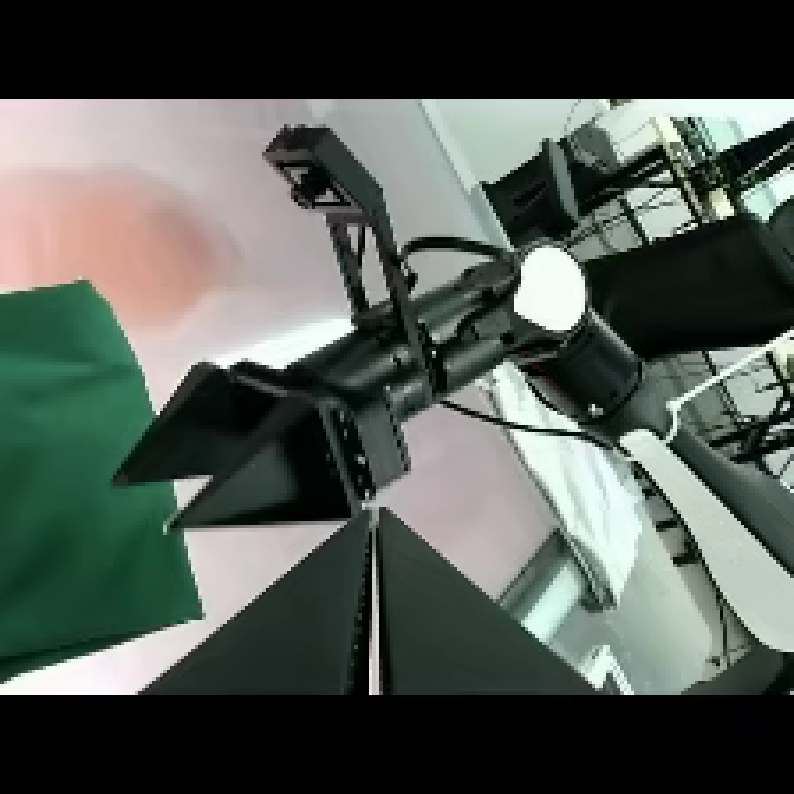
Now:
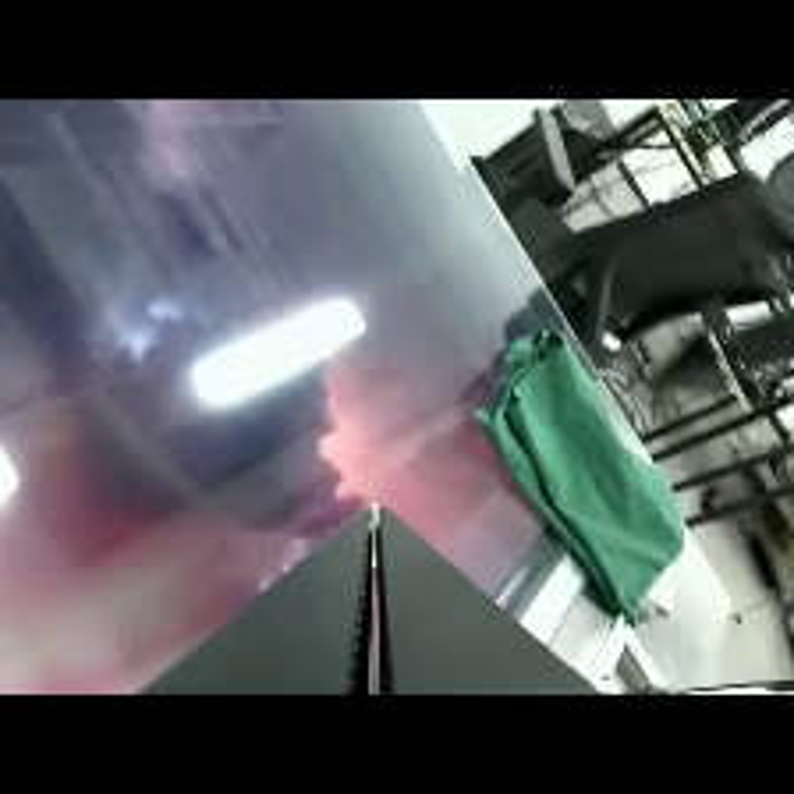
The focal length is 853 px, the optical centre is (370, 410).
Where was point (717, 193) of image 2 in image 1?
[718, 232]
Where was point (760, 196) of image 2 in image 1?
[759, 239]
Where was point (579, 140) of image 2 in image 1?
[585, 172]
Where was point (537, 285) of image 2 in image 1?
hidden
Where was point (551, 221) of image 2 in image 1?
hidden
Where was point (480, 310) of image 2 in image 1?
hidden
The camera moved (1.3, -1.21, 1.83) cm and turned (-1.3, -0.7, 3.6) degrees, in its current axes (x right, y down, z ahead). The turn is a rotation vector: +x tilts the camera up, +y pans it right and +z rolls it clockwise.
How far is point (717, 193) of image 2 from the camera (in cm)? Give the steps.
Match in image 1: (718, 232)
Lens distortion: small
With the camera's turn undone = (718, 232) rotated by (1.3, 0.7, -3.6) degrees = (719, 189)
Disparity in y = 189 − 193 = -4 px, too small to triangulate
Depth ≈ 155.4 cm
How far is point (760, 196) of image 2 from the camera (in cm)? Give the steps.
Match in image 1: (759, 239)
Lens distortion: small
With the camera's turn undone = (759, 239) rotated by (1.3, 0.7, -3.6) degrees = (761, 193)
Disparity in y = 193 − 196 = -3 px, too small to triangulate
Depth ≈ 151.8 cm
